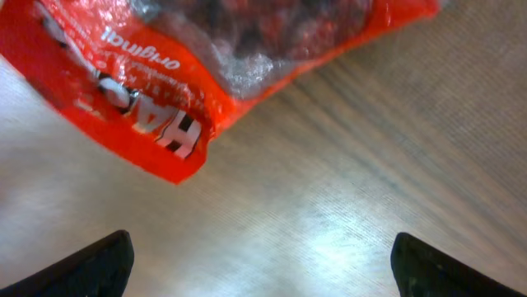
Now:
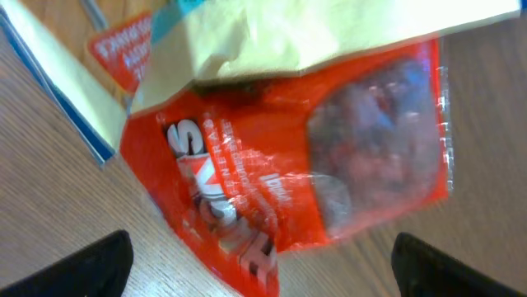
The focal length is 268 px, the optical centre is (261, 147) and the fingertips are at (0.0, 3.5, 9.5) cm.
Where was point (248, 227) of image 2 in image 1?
[156, 105]
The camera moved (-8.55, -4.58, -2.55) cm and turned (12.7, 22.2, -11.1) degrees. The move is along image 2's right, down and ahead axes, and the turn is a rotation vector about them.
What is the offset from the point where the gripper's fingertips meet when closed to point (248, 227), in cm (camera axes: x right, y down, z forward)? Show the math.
In image 1: (156, 105)
Lens distortion: small
Without the rotation = (156, 105) rotated by (-12.7, -22.2, 11.1) degrees = (19, 126)
Shift in x = 19 − 248 = -229 px
Pixels from centre = 19 − 261 = -242 px
Depth = (focal length × move right − pixels from centre × move ahead) / shift = (268 × (-8.55) − (-242) × (-2.55)) / (-229) = (-2291.4 − 617.1) / (-229) = -2908.5 / (-229) = 12.7 cm
Right of the camera = (x − centre x) × depth / focal length = (248 − 261) × 12.7 / 268 = -0.6 cm
Down from the camera = (y − centre y) × depth / focal length = (227 − 147) × 12.7 / 268 = 3.8 cm
From the fingertips = (right, down, depth) − fingertips = (-0.6, 3.8, 12.7) − (0.0, 3.5, 9.5) = (-0.6, 0.3, 3.2) cm
Is that point where the fingertips would close? no
